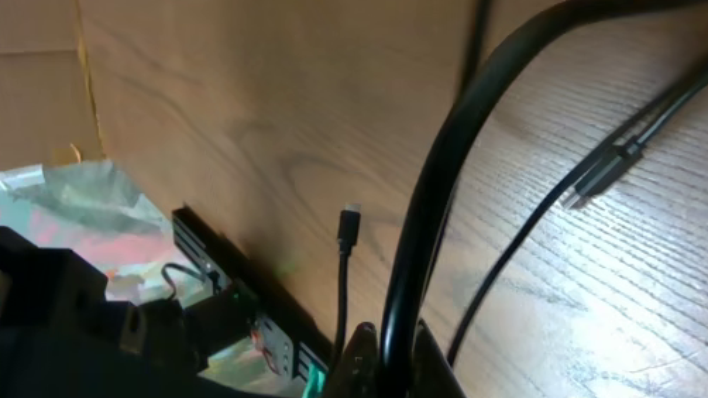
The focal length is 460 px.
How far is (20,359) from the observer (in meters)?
0.10

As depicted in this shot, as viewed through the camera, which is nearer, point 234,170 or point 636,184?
point 636,184

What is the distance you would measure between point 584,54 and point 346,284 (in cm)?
27.9

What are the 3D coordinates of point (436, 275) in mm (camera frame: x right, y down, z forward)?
(62, 58, 340)

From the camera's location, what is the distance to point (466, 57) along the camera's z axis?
0.27 meters

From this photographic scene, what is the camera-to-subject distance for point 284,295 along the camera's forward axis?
526 mm

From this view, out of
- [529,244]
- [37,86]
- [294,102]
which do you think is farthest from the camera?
[37,86]

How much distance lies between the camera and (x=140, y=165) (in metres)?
0.76

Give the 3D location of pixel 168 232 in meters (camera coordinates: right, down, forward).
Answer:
(-0.429, 0.077, 1.090)

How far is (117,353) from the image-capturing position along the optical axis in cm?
10.9

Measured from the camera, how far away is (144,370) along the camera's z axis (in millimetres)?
110

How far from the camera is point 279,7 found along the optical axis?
389 millimetres

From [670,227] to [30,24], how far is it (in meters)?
0.90

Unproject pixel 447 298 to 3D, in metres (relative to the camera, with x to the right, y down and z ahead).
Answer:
(0.070, 0.074, 0.337)

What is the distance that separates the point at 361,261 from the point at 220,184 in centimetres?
24.4

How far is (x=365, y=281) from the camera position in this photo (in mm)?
405

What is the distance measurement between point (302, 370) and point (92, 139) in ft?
2.13

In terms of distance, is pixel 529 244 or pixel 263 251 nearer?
pixel 529 244

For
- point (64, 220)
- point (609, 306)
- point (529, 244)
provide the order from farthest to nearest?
point (64, 220), point (529, 244), point (609, 306)

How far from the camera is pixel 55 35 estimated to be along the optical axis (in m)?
0.78

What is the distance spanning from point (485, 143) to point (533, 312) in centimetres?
11.2

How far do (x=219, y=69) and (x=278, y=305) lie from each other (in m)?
0.26

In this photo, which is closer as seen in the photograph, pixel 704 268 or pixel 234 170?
pixel 704 268
